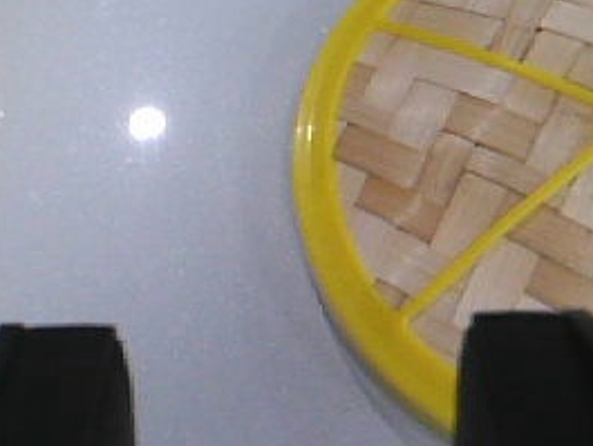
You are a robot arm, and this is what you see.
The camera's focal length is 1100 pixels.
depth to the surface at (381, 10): 16 inches
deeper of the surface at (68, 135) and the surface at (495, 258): The surface at (68, 135)
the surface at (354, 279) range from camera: 14 inches
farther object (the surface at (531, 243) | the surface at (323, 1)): The surface at (323, 1)
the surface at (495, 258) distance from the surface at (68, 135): 6 inches
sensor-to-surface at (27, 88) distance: 16 inches
